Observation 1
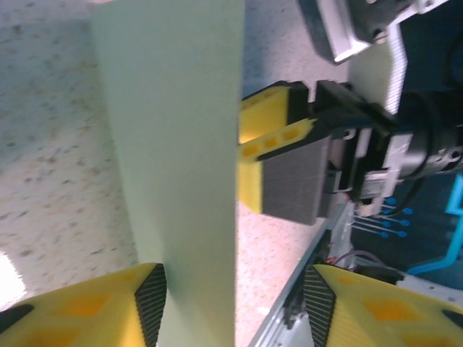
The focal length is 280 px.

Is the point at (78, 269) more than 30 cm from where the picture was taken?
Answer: No.
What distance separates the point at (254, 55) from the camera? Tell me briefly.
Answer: 23.0 cm.
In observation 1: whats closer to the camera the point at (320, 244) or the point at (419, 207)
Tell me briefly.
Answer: The point at (320, 244) is nearer.
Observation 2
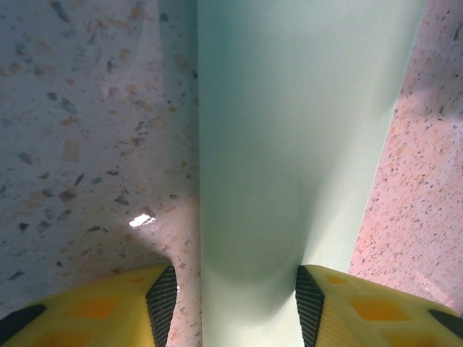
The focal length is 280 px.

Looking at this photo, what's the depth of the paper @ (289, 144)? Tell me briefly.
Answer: Depth: 9.0 cm.
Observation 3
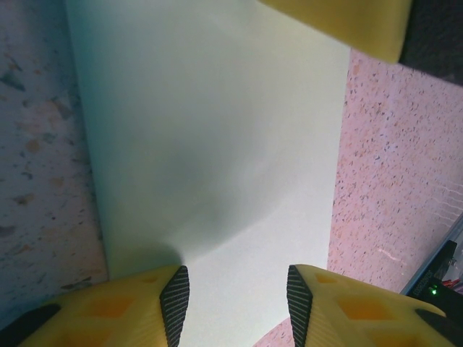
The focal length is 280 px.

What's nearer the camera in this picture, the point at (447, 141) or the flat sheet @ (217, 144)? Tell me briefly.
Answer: The flat sheet @ (217, 144), it seems.
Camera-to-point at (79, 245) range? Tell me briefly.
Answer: Depth: 6.8 cm.
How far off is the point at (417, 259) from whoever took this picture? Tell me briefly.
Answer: Looks like 31.7 cm.
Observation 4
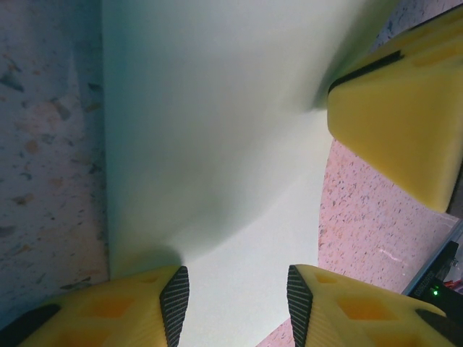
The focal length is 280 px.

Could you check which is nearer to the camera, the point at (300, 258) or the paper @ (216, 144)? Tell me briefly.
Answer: Pretty sure it's the paper @ (216, 144).
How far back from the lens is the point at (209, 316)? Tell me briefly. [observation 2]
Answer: Looks like 10.9 cm.
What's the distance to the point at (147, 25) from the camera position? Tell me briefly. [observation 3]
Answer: I'd estimate 6.1 cm.
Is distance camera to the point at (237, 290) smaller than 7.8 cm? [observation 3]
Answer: No.
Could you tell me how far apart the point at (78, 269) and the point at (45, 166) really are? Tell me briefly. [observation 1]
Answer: Around 5.6 cm.
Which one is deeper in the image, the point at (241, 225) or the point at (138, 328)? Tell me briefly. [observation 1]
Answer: That would be the point at (241, 225).
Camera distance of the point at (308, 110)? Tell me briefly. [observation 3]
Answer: Around 10.6 cm.
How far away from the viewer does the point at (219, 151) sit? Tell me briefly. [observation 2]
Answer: 8.0 cm, roughly.
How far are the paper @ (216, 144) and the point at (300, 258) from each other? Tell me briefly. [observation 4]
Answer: About 8.4 cm, straight-line.
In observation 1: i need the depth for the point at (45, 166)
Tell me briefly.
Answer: I'd say 11.8 cm.
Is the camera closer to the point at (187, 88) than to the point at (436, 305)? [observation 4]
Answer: Yes.
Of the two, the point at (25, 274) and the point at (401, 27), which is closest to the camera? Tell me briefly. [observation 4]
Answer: The point at (25, 274) is the nearer one.
